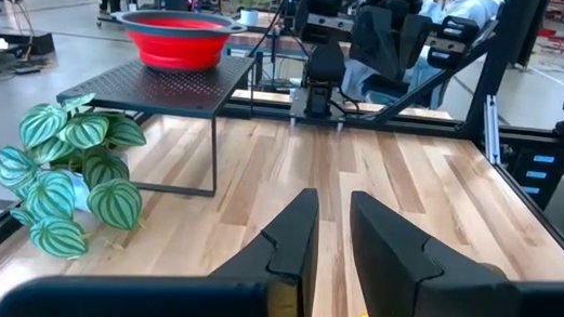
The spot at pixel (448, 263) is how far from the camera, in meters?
0.062 m

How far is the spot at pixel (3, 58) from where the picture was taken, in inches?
145.5 in

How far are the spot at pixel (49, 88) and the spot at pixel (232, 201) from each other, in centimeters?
360.7 cm

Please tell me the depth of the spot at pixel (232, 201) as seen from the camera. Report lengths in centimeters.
53.2 cm

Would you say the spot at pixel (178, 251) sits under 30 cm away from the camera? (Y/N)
N

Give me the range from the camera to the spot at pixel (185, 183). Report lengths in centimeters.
56.9 cm

